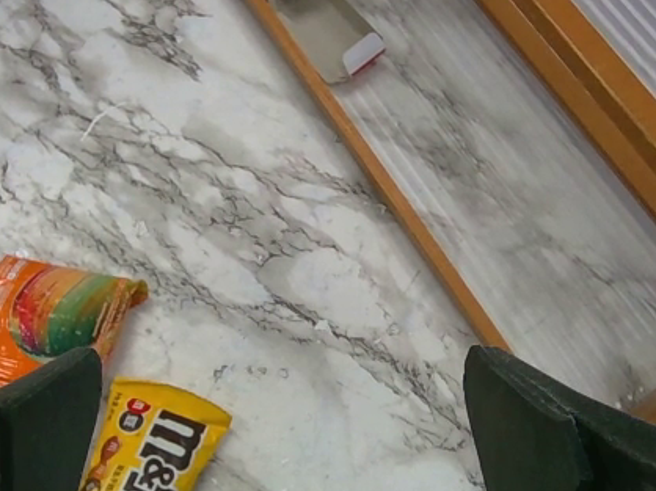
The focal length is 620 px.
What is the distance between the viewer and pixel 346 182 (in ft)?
1.339

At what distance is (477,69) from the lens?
470 millimetres

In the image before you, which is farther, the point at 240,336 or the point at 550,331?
the point at 550,331

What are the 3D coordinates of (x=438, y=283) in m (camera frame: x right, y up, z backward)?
(0.069, -0.024, -0.390)

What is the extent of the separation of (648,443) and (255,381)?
27.5 centimetres

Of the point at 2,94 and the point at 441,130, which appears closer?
the point at 2,94

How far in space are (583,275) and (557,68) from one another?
15.3cm

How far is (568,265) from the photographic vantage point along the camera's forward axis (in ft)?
1.356

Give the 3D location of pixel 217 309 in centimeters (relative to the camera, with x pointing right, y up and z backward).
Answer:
(-6.4, -3.8, -35.5)

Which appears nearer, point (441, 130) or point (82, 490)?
point (82, 490)

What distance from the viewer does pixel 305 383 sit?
1.138 ft

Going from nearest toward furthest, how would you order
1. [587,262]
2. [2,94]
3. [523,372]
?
[523,372] < [2,94] < [587,262]

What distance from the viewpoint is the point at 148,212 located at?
37.3cm

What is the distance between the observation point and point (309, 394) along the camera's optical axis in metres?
0.345

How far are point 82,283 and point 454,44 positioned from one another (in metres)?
0.322

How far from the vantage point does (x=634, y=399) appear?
0.382 metres

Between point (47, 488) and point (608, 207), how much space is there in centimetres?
41.6

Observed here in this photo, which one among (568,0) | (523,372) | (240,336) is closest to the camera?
(523,372)

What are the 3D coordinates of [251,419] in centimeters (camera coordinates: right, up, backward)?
(-4.2, -9.6, -33.3)

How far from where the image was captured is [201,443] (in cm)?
30.8

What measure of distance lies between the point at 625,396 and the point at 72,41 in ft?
1.392

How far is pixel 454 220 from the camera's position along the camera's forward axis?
1.350 feet

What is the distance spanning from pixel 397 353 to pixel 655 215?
8.32 inches
